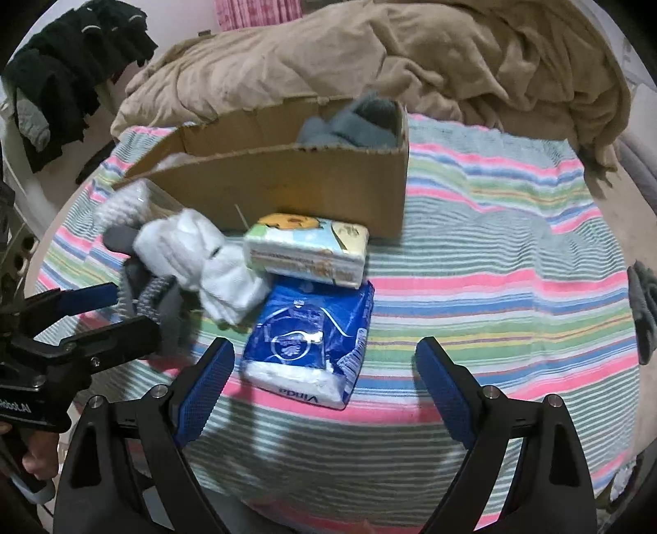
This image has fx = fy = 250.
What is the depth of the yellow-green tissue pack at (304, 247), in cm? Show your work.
Physical size: about 6.3 cm
Edges: (244, 238), (365, 258)
Size in pixels = sqrt((365 - 244)^2 + (258 - 238)^2) = 123 px
Depth = focal length * physical size / size in pixels = 250 * 6.3 / 123 = 12.8 cm
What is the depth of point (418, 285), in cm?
15.1
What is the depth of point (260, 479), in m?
0.099
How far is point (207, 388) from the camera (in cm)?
8.2
